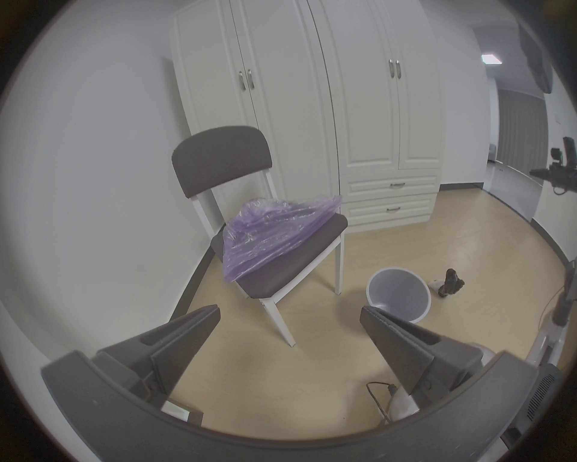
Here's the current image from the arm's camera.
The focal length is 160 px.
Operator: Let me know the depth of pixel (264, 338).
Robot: 61.3 cm.
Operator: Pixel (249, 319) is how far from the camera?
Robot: 69.9 cm.
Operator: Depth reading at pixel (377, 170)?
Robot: 82.4 cm.
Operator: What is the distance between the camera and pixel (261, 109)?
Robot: 66.5 cm.
